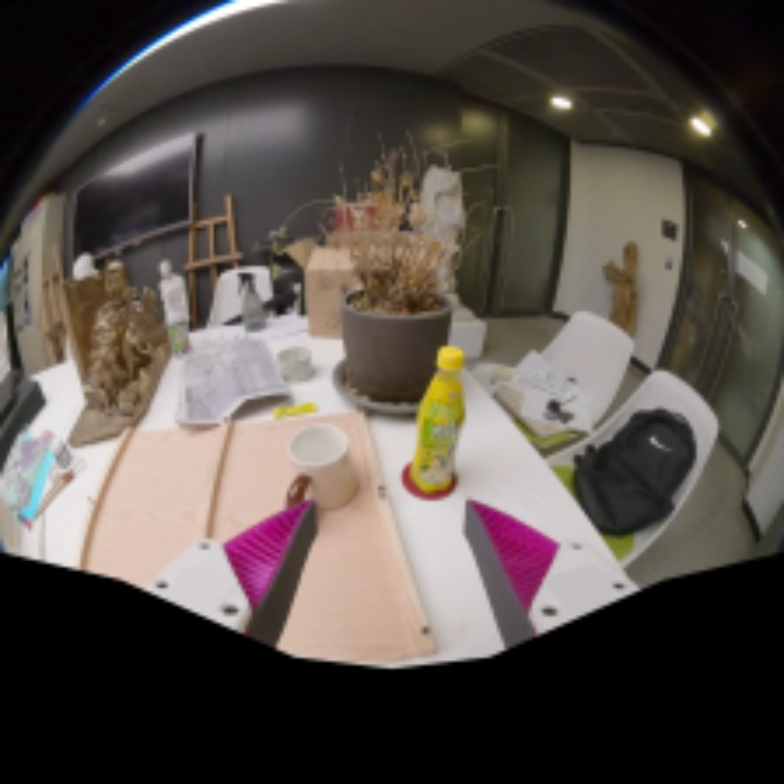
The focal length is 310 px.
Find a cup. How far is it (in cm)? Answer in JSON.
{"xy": [320, 453], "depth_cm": 45.9}
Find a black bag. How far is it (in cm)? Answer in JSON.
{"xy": [624, 484], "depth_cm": 66.4}
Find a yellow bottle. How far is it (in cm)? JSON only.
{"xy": [442, 411], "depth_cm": 37.5}
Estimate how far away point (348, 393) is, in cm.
60.5
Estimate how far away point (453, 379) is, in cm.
36.4
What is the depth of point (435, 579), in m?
0.33
